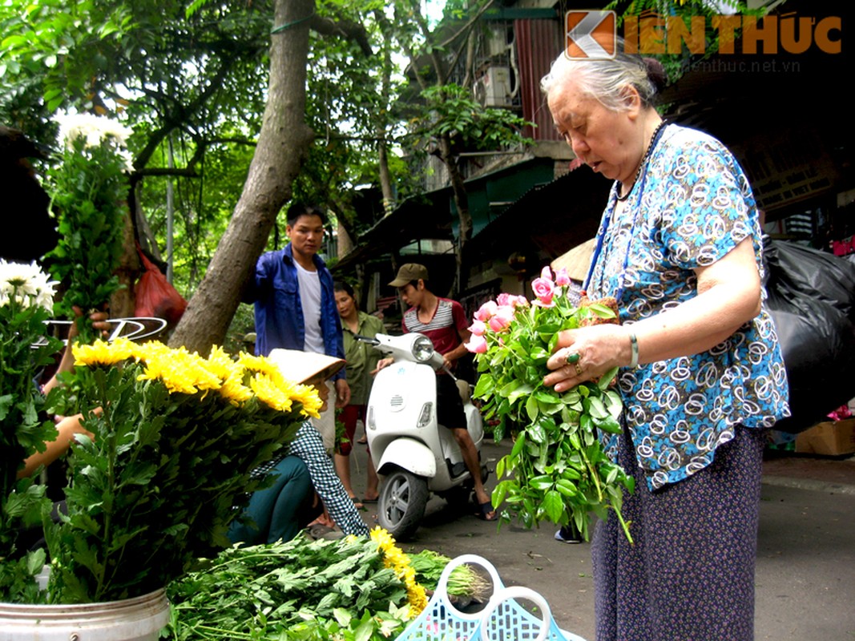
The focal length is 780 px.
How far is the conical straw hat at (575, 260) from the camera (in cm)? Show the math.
Edges: (550, 266), (595, 239)
Actual size ~ 20.3 cm
Size in pixels = sqrt((595 - 550)**2 + (266 - 239)**2) = 52 px
Depth = focal length * actual size / size in pixels = 780 * 20.3 / 52 = 304.5 cm
